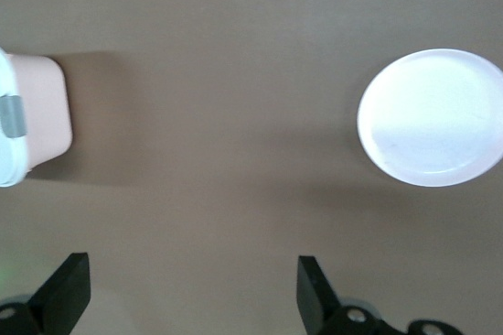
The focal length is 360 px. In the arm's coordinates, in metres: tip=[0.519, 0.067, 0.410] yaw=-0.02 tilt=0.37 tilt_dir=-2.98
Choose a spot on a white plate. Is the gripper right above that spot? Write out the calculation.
White plate: at (433, 113)
Where the gripper would land: (306, 127)
Offset right in the image ~ 0.169 m
Offset up in the image ~ 0.028 m
Image right, in the arm's axes = (cos(yaw), sin(yaw)) = (cos(-0.02), sin(-0.02)) = (1.000, -0.020)
Image up, in the arm's axes = (-sin(yaw), cos(yaw)) = (0.020, 1.000)
Move = offset right * image right + offset up * image up = 0.169 * (1.000, -0.020) + 0.028 * (0.020, 1.000) = (0.170, 0.025) m
New position = tip + move = (0.519, 0.067) + (0.170, 0.025) = (0.689, 0.092) m
Length of the move = sqrt(0.170**2 + 0.025**2) = 0.172 m
Lined up (within 0.02 m)? 0.172 >= 0.02, so no
